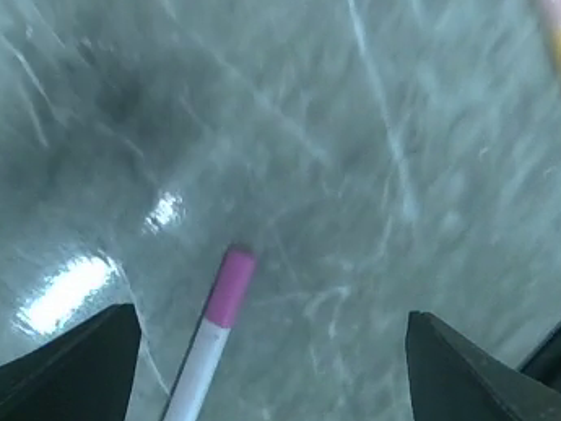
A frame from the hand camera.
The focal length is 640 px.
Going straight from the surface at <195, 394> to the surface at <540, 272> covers 193 millimetres.
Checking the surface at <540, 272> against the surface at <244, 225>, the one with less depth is the surface at <244, 225>.
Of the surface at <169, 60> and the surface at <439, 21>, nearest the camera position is the surface at <169, 60>.
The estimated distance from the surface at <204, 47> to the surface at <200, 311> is 105 millimetres.
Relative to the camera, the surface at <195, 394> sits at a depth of 265 millimetres.
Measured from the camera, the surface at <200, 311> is 265 millimetres away.
